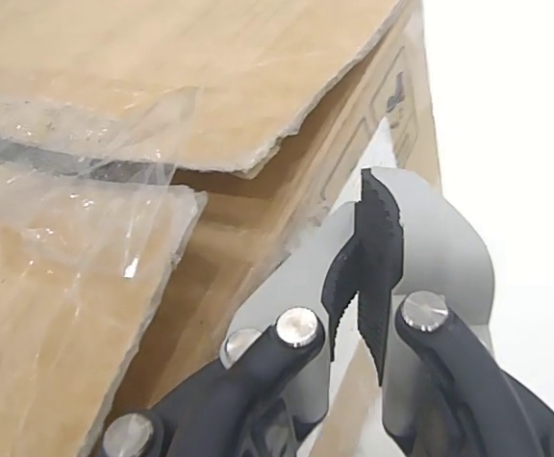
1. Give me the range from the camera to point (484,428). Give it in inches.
2.5 inches
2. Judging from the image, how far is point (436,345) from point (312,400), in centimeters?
2.6 centimeters
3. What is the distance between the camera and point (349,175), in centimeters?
15.3 centimeters
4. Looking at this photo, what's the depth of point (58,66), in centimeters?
19.6 centimeters
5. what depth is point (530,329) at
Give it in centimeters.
23.4 centimeters
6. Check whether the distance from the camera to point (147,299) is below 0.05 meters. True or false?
False
